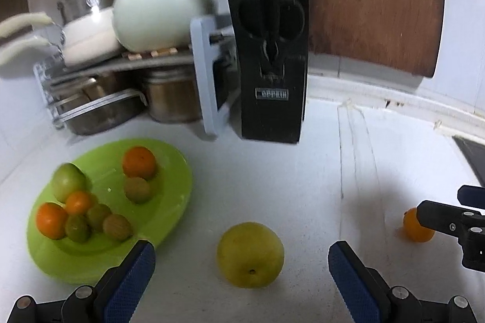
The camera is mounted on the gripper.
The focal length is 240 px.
The white teapot lands on which side, right or left, if the image is flipped side-to-side?
Answer:
right
For someone facing the camera, would it be right to tell them the large yellow-green fruit at 250,255 is on their left compared to the white teapot?
Answer:
yes
If the photo were rotated 90 degrees clockwise, which would be further left: the white teapot or the black knife block at 272,69?
Answer:
the black knife block
Cutting away the image from the bottom up, is the white teapot gone before the black knife block at 272,69?
Answer:
no
